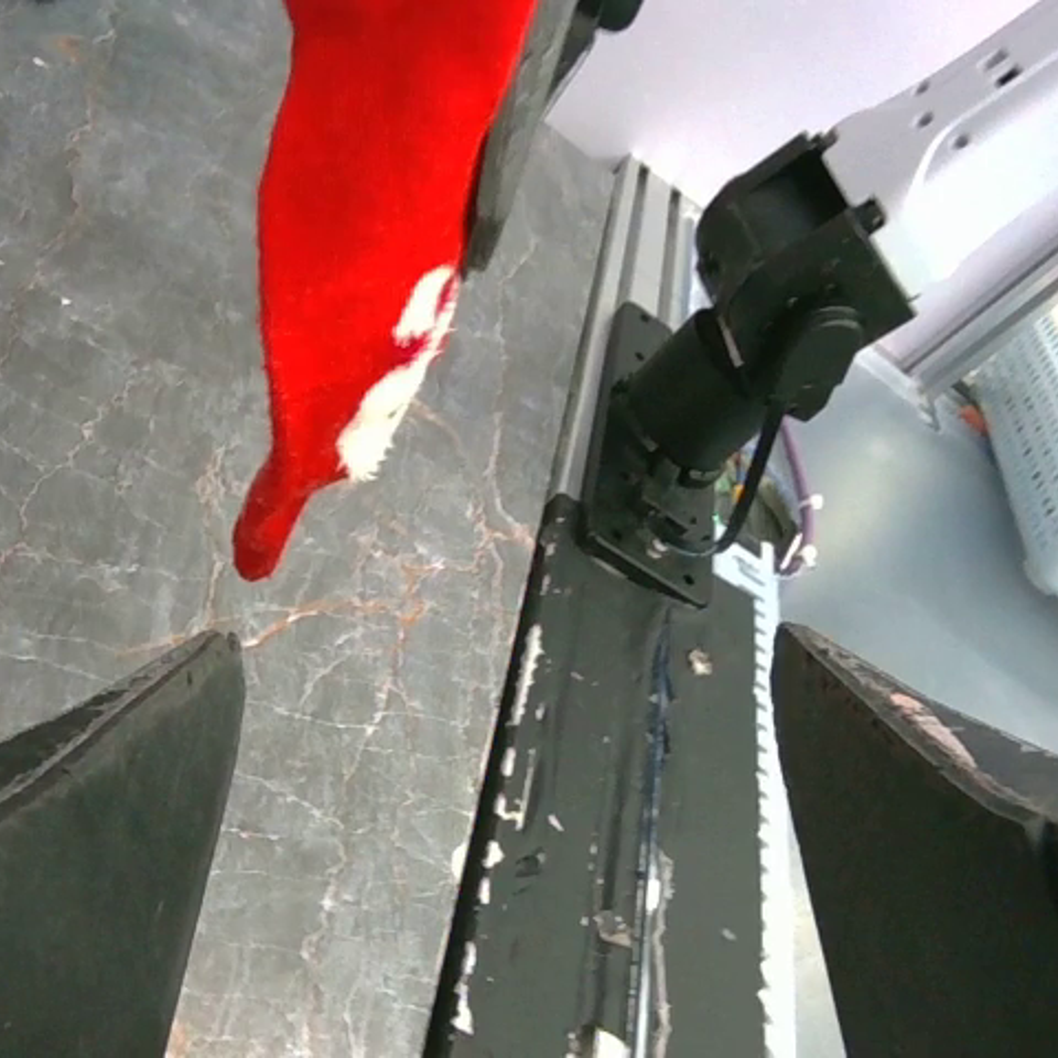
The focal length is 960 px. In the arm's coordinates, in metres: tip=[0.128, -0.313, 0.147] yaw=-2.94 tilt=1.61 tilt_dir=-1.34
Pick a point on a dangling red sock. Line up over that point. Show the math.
Dangling red sock: pixel (373, 199)
Going straight down, the gripper lands at: (216, 928)
Offset right in the image ≈ -0.045 m, ignoring height (the point only appears right of the landing spot because of the viewpoint)
Offset up in the image ≈ 0.035 m
Image right, in the arm's axes = (cos(yaw), sin(yaw)) = (cos(-2.94), sin(-2.94)) = (-0.980, -0.200)
Image up, in the arm's axes = (-sin(yaw), cos(yaw)) = (0.200, -0.980)
Move = offset right × image right + offset up × image up = -0.045 × (-0.980, -0.200) + 0.035 × (0.200, -0.980) = (0.051, -0.025) m
Goal = tip + move = (0.128, -0.313) + (0.051, -0.025) = (0.179, -0.338) m
Length of the move = √(0.051² + (-0.025)²) = 0.057 m
Already lined up (within 0.02 m)? 0.057 ≥ 0.02, so no
